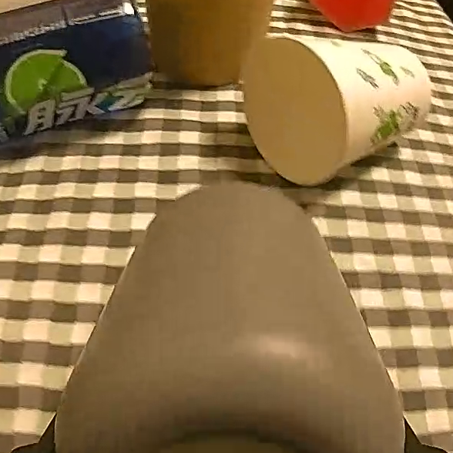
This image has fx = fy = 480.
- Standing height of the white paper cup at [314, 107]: 0.07 m
